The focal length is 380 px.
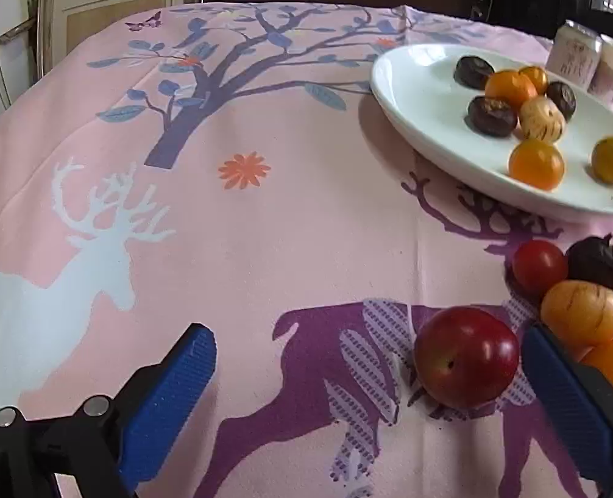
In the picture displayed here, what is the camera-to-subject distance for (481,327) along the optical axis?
0.414 ft

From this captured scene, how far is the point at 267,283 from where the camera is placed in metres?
0.178

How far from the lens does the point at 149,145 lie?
248 millimetres

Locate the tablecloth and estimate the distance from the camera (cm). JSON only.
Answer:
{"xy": [282, 249], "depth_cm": 19.1}

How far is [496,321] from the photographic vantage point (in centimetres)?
12.9

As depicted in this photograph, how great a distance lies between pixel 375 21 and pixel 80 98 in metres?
0.384

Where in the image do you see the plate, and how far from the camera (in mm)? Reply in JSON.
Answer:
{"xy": [422, 97], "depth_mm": 292}

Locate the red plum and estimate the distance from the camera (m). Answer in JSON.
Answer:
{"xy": [466, 356], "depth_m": 0.122}

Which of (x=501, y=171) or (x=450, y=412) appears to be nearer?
(x=450, y=412)

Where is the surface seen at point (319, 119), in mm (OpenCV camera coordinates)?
(8, -97, 269)

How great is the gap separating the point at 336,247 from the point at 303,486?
11.7 cm

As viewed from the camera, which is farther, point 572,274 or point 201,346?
point 572,274

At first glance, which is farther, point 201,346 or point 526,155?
point 526,155

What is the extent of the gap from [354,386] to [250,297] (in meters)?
0.062

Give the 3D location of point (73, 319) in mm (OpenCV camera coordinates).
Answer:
(-115, 36, 156)

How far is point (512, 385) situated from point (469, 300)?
4.9 cm

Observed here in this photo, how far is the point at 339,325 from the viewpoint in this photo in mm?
164

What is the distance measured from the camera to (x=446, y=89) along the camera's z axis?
0.311 meters

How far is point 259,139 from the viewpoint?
25.2cm

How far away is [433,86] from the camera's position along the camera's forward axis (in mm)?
307
